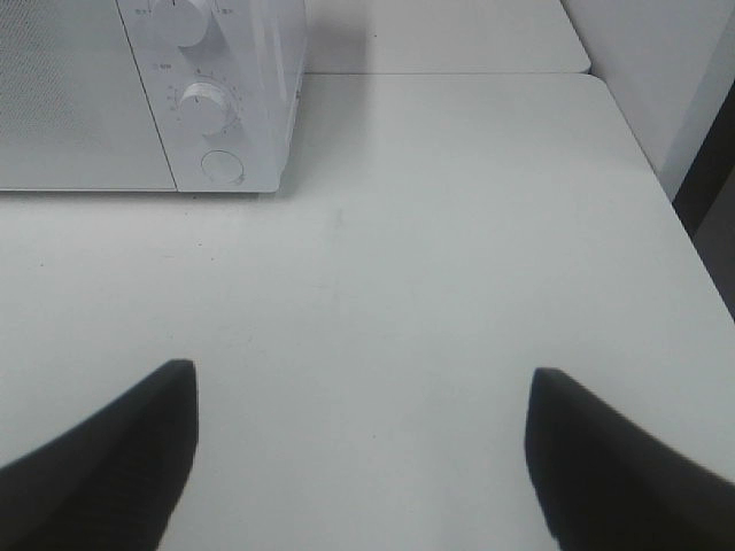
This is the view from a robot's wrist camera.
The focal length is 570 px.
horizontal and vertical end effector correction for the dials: Left by 12 centimeters / up by 2 centimeters
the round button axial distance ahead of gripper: 39 centimeters
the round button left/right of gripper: Left
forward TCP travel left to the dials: 35 centimeters
